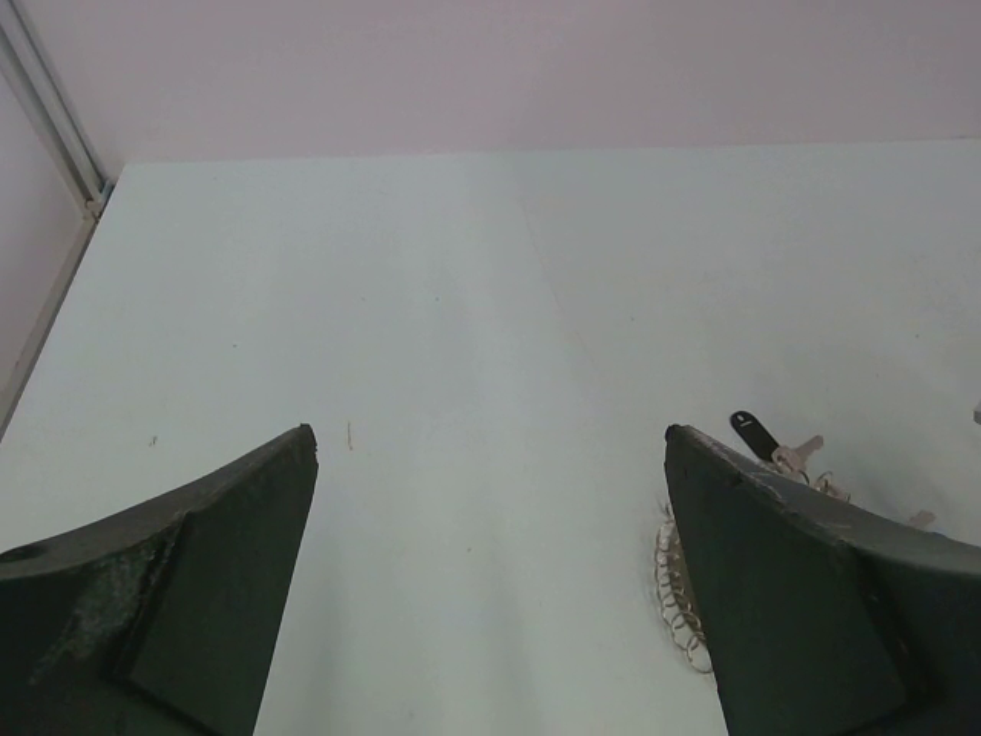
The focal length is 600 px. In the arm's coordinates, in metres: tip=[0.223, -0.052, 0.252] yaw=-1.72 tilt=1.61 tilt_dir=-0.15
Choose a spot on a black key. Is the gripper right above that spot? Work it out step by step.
Black key: at (751, 434)
Spot straight below the gripper: (473, 695)
Offset right in the image ≈ 0.213 m
Offset up in the image ≈ 0.185 m
Image right, in the arm's axes = (cos(yaw), sin(yaw)) = (cos(-1.72), sin(-1.72)) = (-0.149, -0.989)
Image up, in the arm's axes = (-sin(yaw), cos(yaw)) = (0.989, -0.149)
Move = offset right · image right + offset up · image up = 0.213 · (-0.149, -0.989) + 0.185 · (0.989, -0.149) = (0.151, -0.238) m
Goal = tip + move = (0.223, -0.052) + (0.151, -0.238) = (0.374, -0.290) m
Distance to move = √(0.151² + (-0.238)²) = 0.282 m
Lined up (within 0.02 m)? 0.282 ≥ 0.02, so no
